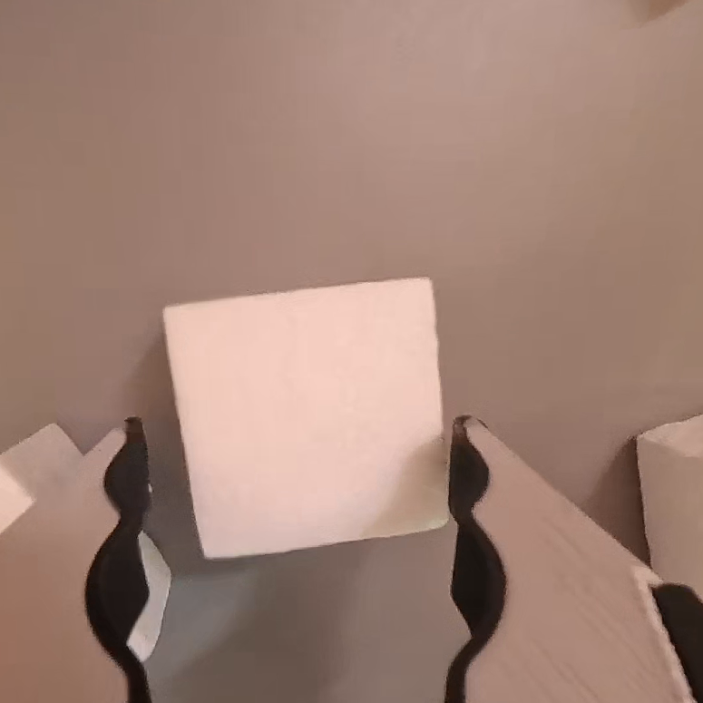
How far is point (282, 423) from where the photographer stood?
0.443ft

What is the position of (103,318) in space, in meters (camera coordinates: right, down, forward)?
(-0.060, -0.005, 0.176)

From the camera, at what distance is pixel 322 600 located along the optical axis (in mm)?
188

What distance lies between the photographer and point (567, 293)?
0.643ft

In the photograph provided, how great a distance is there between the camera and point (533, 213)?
19.4 cm

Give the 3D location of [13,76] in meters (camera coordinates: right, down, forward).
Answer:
(-0.075, -0.057, 0.172)

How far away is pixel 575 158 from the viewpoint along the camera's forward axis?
0.639ft

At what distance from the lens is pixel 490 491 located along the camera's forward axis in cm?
11.2

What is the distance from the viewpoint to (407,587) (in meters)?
0.192

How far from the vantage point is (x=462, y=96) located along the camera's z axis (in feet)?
0.622

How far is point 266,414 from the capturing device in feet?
0.442
